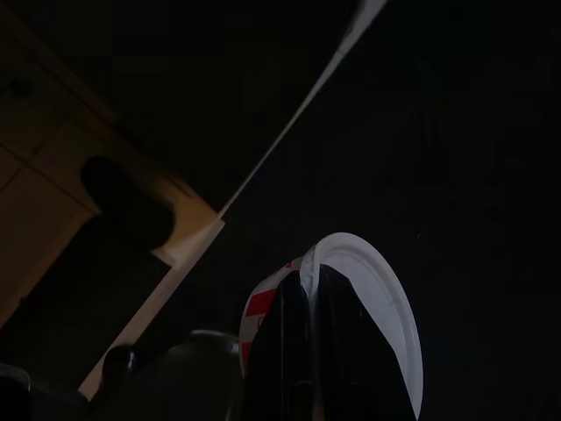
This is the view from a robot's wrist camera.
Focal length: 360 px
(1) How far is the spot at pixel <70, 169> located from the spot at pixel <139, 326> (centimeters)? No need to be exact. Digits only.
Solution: 28
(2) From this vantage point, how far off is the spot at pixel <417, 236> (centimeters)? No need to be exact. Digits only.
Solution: 54
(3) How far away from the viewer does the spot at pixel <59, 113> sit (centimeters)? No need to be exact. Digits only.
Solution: 61
